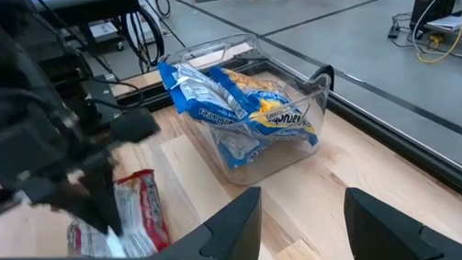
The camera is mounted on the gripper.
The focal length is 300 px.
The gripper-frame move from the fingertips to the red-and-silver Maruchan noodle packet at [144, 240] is 142 mm left, 133 mm down and 154 mm forward.
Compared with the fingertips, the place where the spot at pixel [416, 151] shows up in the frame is higher.
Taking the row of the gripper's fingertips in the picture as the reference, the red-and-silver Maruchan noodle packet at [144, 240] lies below it.
